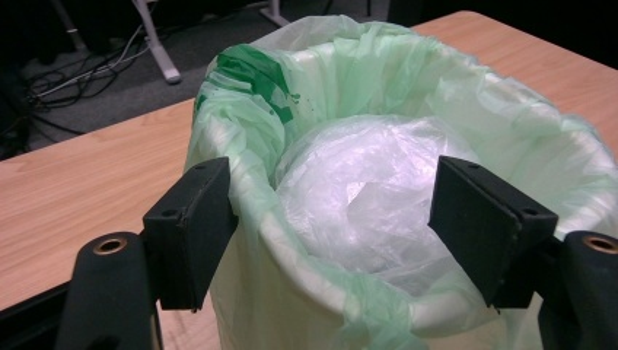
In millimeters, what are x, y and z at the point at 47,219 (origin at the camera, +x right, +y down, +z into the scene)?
(-222, 39, 267)

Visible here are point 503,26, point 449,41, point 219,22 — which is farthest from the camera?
point 219,22

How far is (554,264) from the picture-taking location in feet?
0.22

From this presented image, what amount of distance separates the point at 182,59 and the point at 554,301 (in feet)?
6.30

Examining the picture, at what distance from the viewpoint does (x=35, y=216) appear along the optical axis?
0.27m

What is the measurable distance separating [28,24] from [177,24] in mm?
707

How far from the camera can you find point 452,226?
9.4cm

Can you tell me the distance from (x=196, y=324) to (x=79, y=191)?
0.17 m

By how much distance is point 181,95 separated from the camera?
149.8 centimetres

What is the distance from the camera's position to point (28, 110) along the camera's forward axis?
1.23 m

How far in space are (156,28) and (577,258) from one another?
7.247ft

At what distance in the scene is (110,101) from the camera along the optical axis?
145.5cm

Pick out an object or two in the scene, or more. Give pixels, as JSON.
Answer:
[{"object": "white bag", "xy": [365, 197]}, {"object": "bin", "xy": [407, 181]}]

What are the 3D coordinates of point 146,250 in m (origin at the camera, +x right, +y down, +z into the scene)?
(-0.036, 0.017, 0.069)

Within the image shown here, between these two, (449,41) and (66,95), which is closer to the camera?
(449,41)

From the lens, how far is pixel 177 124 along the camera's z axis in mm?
353

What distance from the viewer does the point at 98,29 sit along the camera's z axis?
167.6 centimetres

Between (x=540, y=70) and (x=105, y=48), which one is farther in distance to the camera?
(x=105, y=48)
